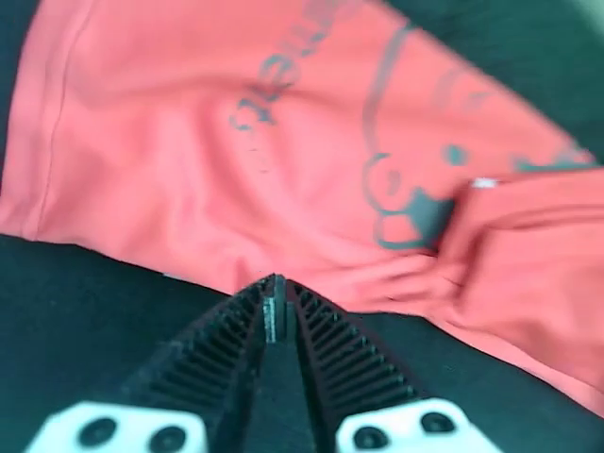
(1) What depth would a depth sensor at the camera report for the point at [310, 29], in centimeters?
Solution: 17.5 centimetres
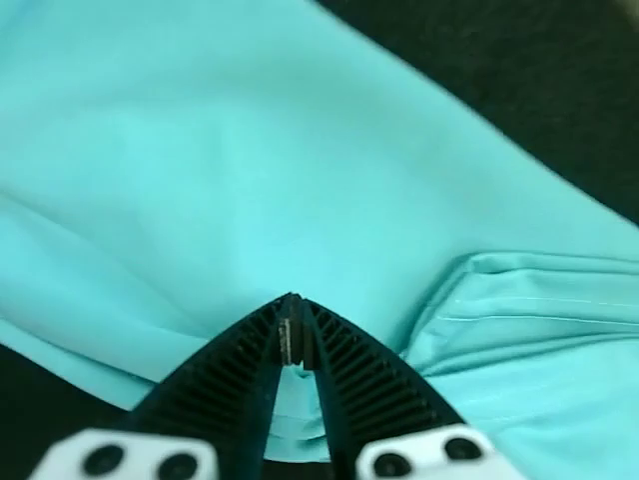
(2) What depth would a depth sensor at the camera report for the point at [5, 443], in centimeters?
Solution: 16.8 centimetres
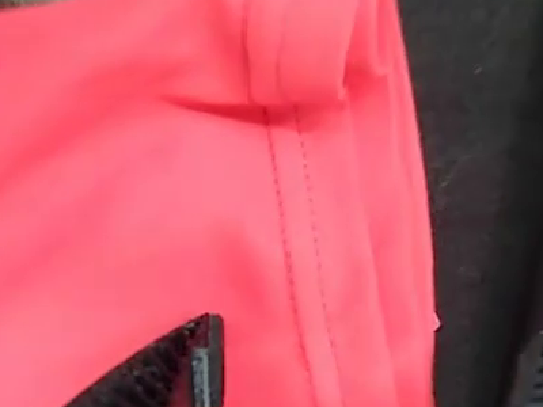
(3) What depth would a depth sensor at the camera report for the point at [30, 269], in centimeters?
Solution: 13.5 centimetres
